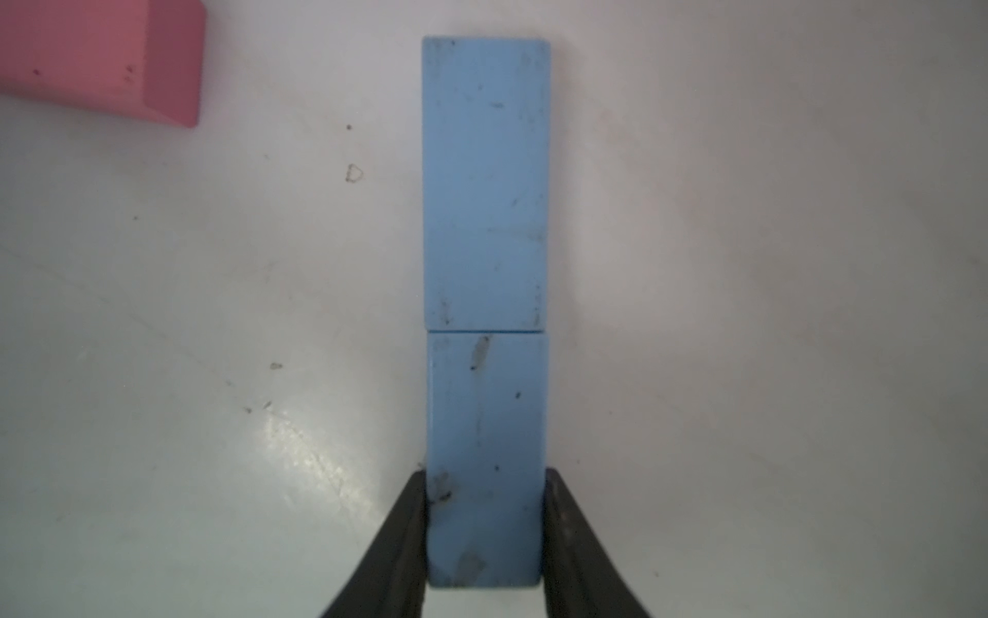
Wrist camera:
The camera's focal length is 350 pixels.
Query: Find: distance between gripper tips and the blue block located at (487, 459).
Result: 0.7in.
